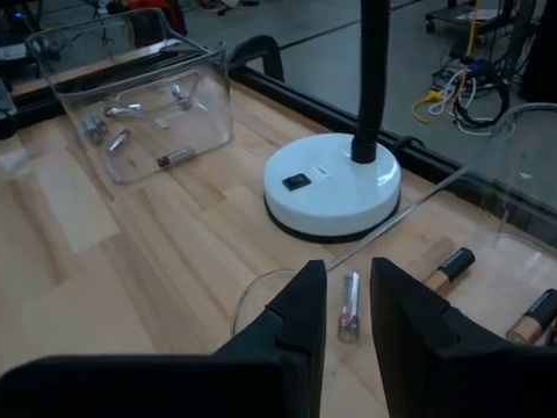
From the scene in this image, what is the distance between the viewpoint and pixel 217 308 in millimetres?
276

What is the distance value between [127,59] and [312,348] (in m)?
0.69

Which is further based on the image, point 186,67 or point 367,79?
point 186,67

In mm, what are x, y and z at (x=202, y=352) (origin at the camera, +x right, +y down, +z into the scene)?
(-50, 94, 251)

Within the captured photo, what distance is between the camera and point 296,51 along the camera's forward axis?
301.1cm

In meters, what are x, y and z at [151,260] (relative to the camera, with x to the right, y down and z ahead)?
(-0.105, 0.043, 0.321)

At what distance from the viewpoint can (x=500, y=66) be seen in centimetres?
227.7

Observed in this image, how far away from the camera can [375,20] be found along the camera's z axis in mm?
266

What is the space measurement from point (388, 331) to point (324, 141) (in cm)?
30.4

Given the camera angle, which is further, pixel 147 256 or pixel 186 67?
pixel 186 67

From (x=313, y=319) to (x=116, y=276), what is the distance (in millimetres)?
280

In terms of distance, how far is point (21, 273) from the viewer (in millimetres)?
328

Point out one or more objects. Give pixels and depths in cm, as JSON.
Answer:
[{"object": "silvery battery", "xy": [347, 307], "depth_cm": 25.2}]

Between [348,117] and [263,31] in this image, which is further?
[263,31]

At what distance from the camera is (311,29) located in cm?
329.6

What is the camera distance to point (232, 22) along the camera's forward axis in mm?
3655

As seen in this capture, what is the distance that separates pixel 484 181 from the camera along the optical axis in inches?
11.73

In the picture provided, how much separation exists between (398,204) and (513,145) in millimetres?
102
